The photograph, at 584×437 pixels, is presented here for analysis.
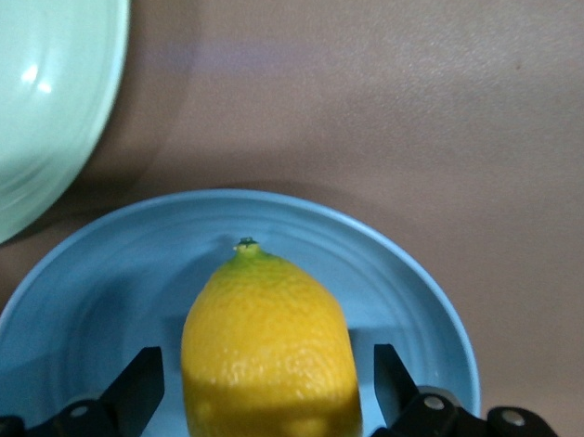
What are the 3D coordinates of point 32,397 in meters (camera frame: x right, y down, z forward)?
(-0.107, 0.074, 0.146)

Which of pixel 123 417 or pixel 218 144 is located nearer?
pixel 123 417

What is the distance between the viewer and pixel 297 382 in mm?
101

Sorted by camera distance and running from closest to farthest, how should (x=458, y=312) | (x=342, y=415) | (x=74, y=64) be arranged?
1. (x=342, y=415)
2. (x=74, y=64)
3. (x=458, y=312)

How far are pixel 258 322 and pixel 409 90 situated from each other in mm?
102

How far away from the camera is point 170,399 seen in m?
0.165

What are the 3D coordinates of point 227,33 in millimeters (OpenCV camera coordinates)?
(-24, -68, 133)

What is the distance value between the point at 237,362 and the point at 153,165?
85mm

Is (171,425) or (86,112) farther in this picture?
(171,425)

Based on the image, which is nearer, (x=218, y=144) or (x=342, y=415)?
(x=342, y=415)

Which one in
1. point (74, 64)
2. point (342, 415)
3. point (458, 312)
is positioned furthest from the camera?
point (458, 312)

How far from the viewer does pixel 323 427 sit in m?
0.102

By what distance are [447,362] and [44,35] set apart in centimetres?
19.7

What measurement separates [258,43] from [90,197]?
0.302 feet

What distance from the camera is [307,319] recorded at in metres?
0.109

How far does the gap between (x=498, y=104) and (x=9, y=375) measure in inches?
8.56

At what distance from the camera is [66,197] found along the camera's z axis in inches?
5.84

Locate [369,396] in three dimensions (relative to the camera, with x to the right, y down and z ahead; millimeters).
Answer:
(35, 81, 161)

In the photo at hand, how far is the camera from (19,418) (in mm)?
99

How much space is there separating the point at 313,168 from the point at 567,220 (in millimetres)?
109

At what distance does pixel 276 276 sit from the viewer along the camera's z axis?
0.381 ft

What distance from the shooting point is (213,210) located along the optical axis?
0.135 m

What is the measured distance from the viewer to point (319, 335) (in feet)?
0.356
